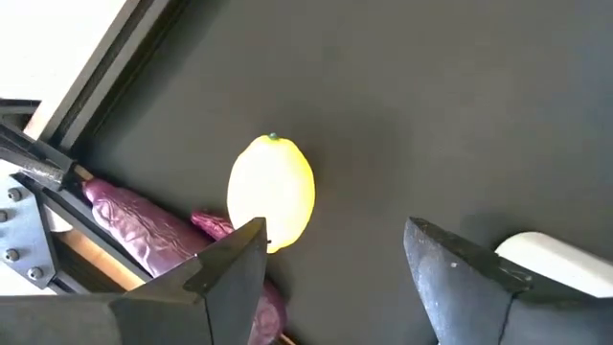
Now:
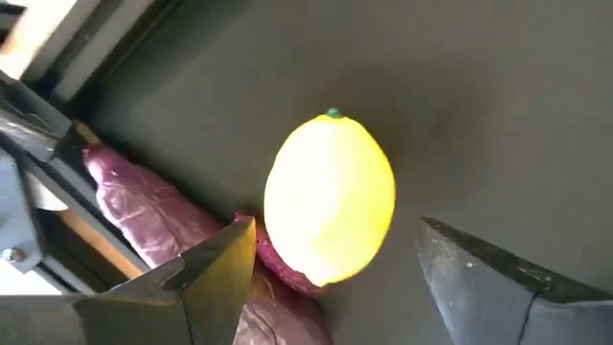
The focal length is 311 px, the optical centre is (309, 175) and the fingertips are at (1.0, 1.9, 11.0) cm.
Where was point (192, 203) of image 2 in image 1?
[161, 208]
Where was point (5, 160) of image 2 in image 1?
[28, 197]
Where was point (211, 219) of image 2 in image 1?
[176, 220]
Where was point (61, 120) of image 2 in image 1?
[65, 160]
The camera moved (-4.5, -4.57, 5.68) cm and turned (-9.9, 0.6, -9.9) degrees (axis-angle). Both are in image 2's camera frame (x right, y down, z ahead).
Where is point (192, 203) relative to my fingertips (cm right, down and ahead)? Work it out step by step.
In image 1: (161, 208)
Lens distortion: small
Without the rotation = (161, 208) rotated by (9.9, -0.6, 9.9) degrees = (158, 128)
Shift in y = 128 - 203 = -75 px
Pixels from centre = 128 - 175 = -47 px
Depth = (focal length * move down - pixels from centre * move ahead) / shift = (311 * (-4.57) - (-47) * 5.68) / (-75) = (-1421.27 - (-266.96)) / (-75) = -1154.31 / (-75) = 15.4 cm
Right of the camera = (x - centre x) * depth / focal length = (192 - 309) * 15.4 / 311 = -5.8 cm
Down from the camera = (y - centre y) * depth / focal length = (203 - 175) * 15.4 / 311 = 1.4 cm
From the fingertips = (right, down, depth) - fingertips = (-5.8, 1.4, 15.4) - (1.0, 1.9, 11.0) = (-6.8, -0.5, 4.4) cm
If I closed now, would that point be between the fingertips? no
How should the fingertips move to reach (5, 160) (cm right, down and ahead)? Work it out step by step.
In image 1: (28, 197)
Lens distortion: small
Without the rotation = (28, 197) rotated by (9.9, -0.6, 9.9) degrees = (22, 93)
Shift in y = 93 - 160 = -67 px
Pixels from centre = 93 - 175 = -82 px
Depth = (focal length * move down - pixels from centre * move ahead) / shift = (311 * (-4.57) - (-82) * 5.68) / (-67) = (-1421.27 - (-465.76)) / (-67) = -955.51 / (-67) = 14.3 cm
Right of the camera = (x - centre x) * depth / focal length = (5 - 309) * 14.3 / 311 = -14.0 cm
Down from the camera = (y - centre y) * depth / focal length = (160 - 175) * 14.3 / 311 = -0.7 cm
From the fingertips = (right, down, depth) - fingertips = (-14.0, -0.7, 14.3) - (1.0, 1.9, 11.0) = (-15.0, -2.6, 3.3) cm
If I closed now, would that point be between the fingertips? no
